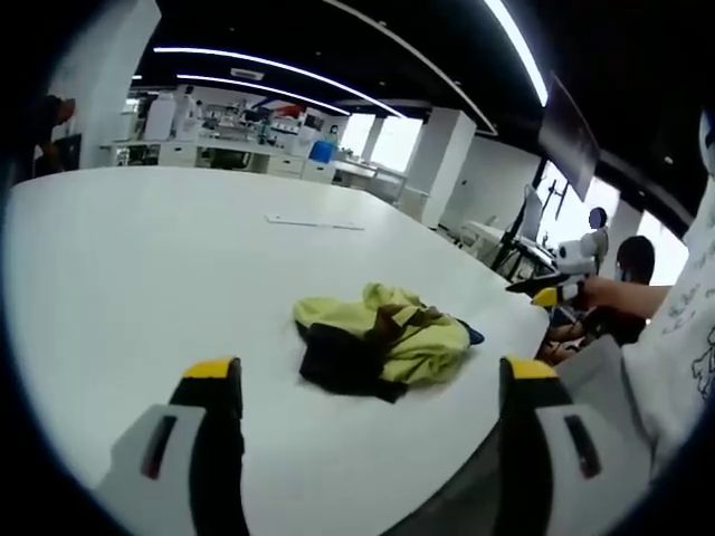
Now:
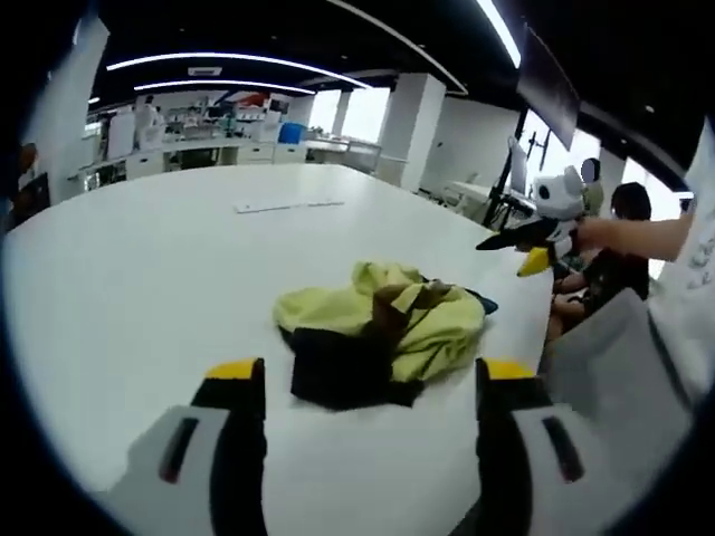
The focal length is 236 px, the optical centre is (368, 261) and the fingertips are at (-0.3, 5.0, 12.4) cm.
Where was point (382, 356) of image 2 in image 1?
[376, 357]
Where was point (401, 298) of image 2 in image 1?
[400, 314]
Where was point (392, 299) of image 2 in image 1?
[393, 314]
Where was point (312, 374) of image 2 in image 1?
[318, 362]
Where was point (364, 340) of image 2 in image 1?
[365, 343]
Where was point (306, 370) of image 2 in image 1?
[316, 356]
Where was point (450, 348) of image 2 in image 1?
[433, 362]
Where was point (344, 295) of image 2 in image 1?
[354, 307]
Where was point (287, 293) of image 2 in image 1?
[306, 297]
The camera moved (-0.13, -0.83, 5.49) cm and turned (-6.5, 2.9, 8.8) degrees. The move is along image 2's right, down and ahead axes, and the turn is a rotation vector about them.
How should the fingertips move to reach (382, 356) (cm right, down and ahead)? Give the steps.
Match in image 1: (376, 357)
Lens distortion: small
Corrected for the turn = (376, 357) rotated by (6.5, -2.9, -8.8) degrees = (376, 326)
Shift in y = 326 - 356 = -30 px
Pixels from centre = 326 - 261 = 65 px
Depth = (focal length * move down - pixels from centre * move ahead) / shift = (236 * (-0.83) - 65 * 5.49) / (-30) = (-195.88 - 356.85) / (-30) = -552.73 / (-30) = 18.4 cm
Right of the camera ≈ 1.1 cm
Down from the camera ≈ 7.8 cm
Offset = (right, down, depth) - fingertips = (1.1, 7.8, 18.4) - (-0.3, 5.0, 12.4) = (1.4, 2.8, 6.0) cm
Between the fingers? no
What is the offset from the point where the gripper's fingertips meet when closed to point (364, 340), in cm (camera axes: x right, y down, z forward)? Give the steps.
Match in image 1: (365, 343)
Lens distortion: small
Corrected for the turn = (365, 343) rotated by (6.5, -2.9, -8.8) degrees = (364, 315)
Shift in y = 315 - 340 = -25 px
Pixels from centre = 315 - 261 = 54 px
Depth = (focal length * move down - pixels from centre * move ahead) / shift = (236 * (-0.83) - 54 * 5.49) / (-25) = (-195.88 - 296.46) / (-25) = -492.34 / (-25) = 19.7 cm
Right of the camera ≈ -0.3 cm
Down from the camera ≈ 6.8 cm
Offset = (right, down, depth) - fingertips = (-0.3, 6.8, 19.7) - (-0.3, 5.0, 12.4) = (0.0, 1.8, 7.3) cm
Between the fingers? no
